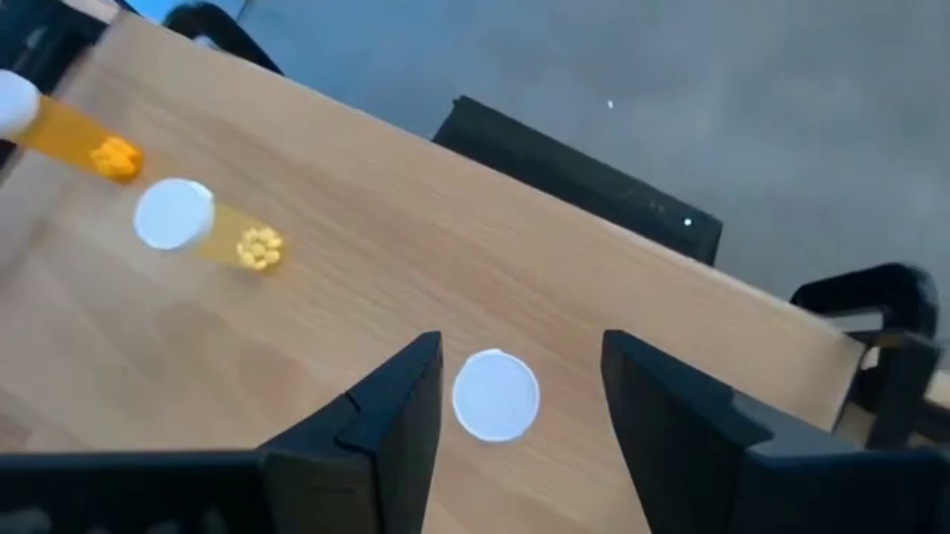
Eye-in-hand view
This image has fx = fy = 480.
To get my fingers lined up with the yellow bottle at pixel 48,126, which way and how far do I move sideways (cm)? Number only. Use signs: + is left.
19.3
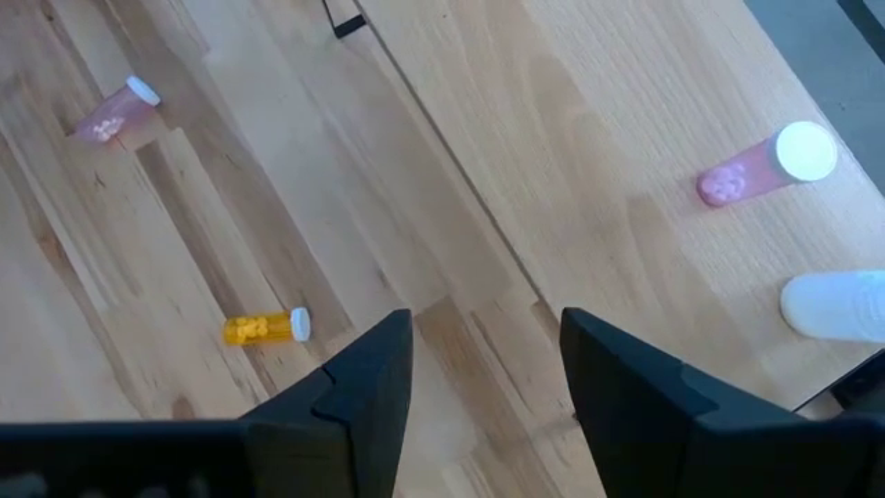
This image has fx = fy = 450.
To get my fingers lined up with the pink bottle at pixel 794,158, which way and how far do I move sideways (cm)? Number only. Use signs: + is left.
-13.2
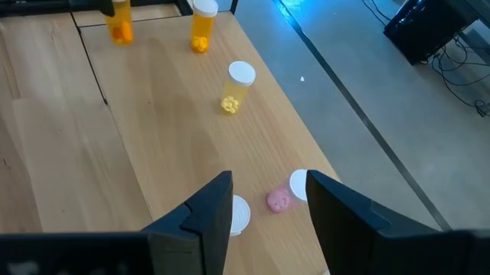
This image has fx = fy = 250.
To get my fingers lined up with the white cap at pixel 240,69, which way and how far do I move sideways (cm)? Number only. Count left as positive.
2.0
